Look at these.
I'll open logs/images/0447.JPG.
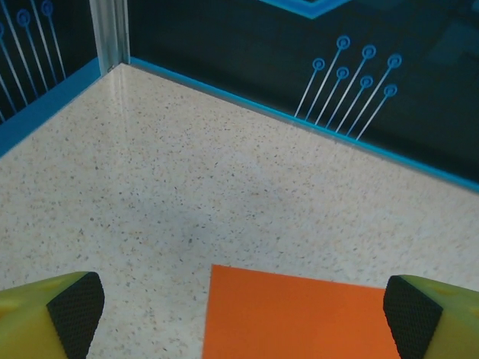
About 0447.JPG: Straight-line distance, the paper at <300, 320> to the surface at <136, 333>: 0.145 m.
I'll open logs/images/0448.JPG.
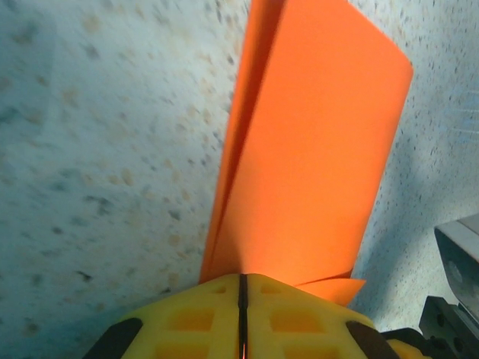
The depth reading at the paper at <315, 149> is 0.104 m.
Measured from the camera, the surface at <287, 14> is 0.080 m away.
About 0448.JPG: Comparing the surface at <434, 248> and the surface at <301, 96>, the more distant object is the surface at <434, 248>.
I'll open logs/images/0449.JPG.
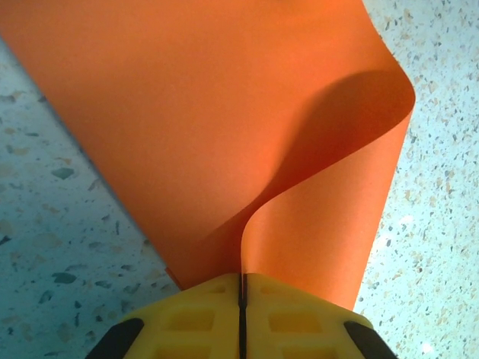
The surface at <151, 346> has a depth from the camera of 0.055 m.
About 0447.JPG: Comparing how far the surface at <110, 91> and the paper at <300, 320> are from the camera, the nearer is the paper at <300, 320>.
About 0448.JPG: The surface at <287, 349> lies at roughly 0.056 m from the camera.
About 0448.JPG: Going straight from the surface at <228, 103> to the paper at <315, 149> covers 0.043 m.
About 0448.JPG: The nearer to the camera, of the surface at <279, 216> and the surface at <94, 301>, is the surface at <94, 301>.
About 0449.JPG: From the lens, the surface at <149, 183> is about 0.078 m away.
